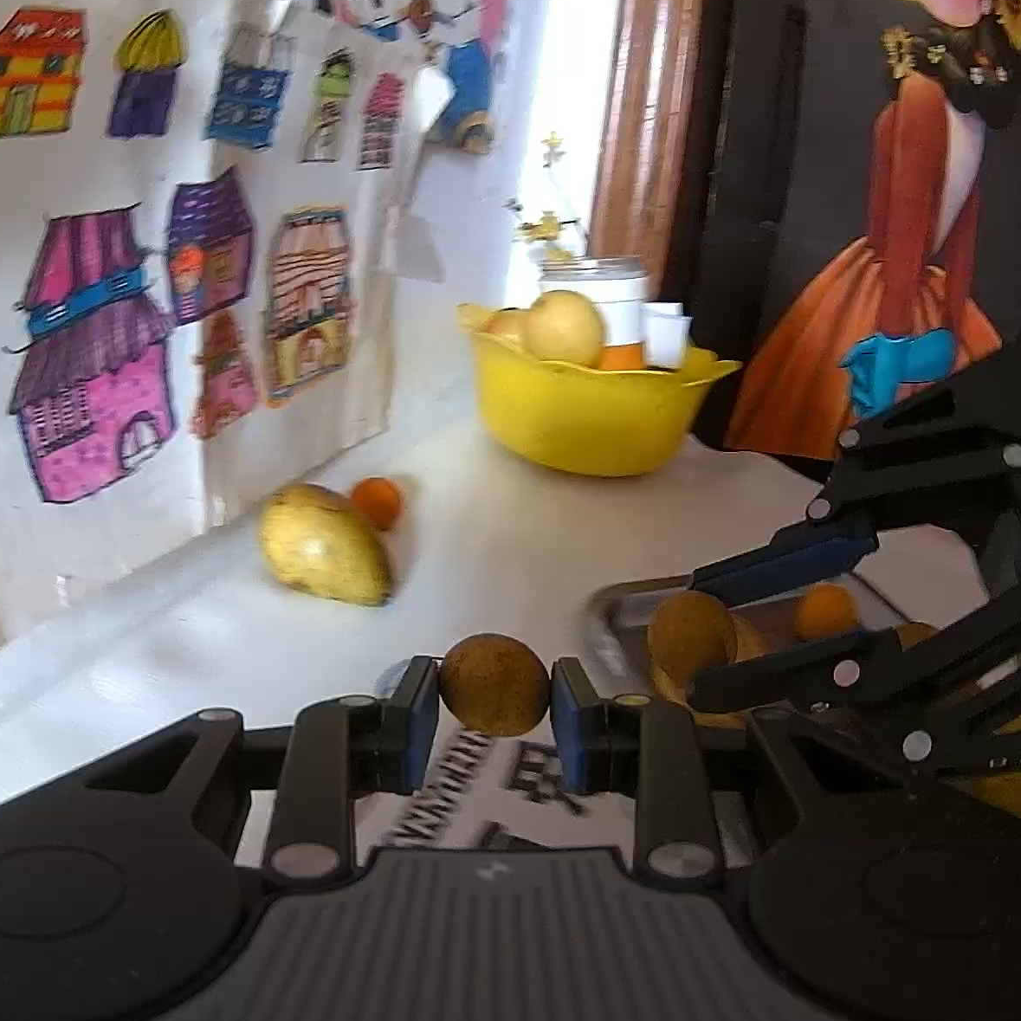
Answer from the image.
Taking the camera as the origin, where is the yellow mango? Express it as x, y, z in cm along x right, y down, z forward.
-7.7, 1.2, 29.3

